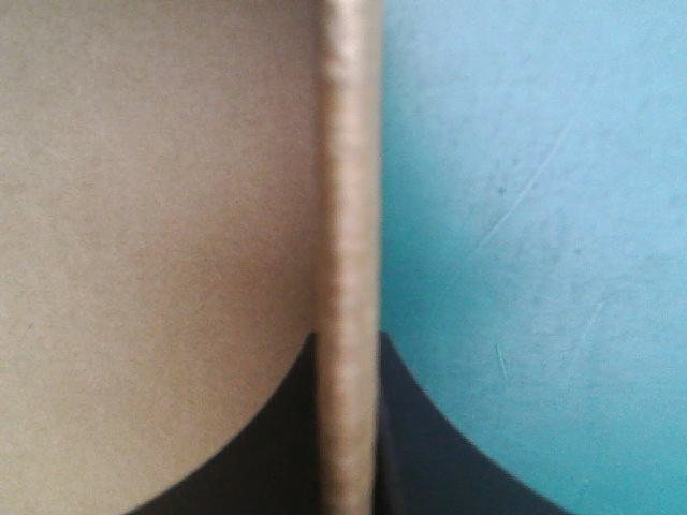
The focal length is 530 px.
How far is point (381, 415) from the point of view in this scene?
85 mm

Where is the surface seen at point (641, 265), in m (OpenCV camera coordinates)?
(0.093, 0.010, 0.166)

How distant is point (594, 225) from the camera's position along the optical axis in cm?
16.5

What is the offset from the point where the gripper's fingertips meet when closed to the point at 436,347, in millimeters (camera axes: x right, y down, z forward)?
(30, 6, 55)

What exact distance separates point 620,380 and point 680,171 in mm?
69

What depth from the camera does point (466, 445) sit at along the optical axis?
0.252 ft

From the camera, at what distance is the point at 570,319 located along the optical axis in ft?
0.56

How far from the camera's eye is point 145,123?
0.16 meters

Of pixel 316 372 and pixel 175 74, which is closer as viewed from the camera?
pixel 316 372

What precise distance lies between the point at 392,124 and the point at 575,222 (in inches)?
2.54

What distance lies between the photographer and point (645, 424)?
0.574 feet

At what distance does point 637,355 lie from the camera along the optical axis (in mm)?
172

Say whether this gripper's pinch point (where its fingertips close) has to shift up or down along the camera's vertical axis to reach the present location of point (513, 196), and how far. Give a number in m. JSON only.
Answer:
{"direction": "up", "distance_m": 0.043}

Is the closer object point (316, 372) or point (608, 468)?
point (316, 372)

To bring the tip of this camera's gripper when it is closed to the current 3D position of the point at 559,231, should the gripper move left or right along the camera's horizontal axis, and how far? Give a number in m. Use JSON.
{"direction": "right", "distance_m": 0.067}

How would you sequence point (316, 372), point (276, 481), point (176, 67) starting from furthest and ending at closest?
point (176, 67) → point (316, 372) → point (276, 481)

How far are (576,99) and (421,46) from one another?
0.05 m

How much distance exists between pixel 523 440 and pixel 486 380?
25 millimetres

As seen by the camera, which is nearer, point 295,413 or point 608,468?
point 295,413

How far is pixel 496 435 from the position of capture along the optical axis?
0.18 meters

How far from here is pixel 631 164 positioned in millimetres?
161

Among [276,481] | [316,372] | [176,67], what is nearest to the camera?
[276,481]

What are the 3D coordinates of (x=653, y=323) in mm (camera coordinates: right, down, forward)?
(98, 29, 169)

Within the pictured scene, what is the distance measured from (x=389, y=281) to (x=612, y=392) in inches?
3.19

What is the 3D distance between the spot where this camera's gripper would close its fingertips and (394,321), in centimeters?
5.6

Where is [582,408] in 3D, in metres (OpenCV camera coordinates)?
(0.079, 0.058, 0.176)

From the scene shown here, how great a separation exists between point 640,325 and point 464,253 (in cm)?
6.0
